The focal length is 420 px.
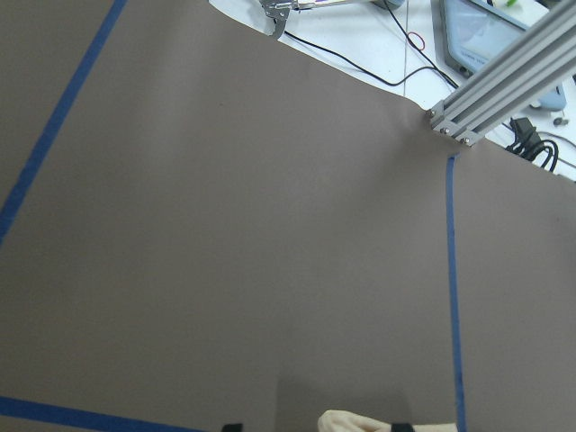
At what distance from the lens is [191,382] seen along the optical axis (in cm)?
29.9

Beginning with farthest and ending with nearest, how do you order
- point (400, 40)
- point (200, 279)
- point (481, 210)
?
point (400, 40) → point (481, 210) → point (200, 279)

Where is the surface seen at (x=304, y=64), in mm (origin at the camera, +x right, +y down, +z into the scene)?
(18, -175, 474)

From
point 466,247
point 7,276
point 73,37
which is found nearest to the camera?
point 7,276

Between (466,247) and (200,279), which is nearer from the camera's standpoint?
(200,279)

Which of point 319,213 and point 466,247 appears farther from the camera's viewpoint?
point 466,247

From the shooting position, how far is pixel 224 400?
303 millimetres

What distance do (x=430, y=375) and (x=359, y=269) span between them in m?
0.114

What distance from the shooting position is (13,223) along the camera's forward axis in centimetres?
29.2

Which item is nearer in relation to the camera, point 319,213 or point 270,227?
point 270,227

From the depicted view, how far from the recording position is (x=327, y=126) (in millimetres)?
451

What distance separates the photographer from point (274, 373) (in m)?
0.325

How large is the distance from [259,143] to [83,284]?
20.1 centimetres

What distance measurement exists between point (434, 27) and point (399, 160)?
1.588 feet

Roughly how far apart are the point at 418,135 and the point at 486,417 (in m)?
0.309

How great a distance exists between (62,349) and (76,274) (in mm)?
52

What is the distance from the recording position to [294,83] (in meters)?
0.456

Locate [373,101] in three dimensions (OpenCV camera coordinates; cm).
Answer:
(10.1, -13.9, 49.6)

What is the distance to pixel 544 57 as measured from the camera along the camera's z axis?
1.300ft

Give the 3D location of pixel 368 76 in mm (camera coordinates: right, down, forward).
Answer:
(129, -228, 675)

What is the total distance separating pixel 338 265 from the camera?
1.272 feet

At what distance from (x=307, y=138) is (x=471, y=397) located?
0.964 feet

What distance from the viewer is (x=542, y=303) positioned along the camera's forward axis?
1.572 ft
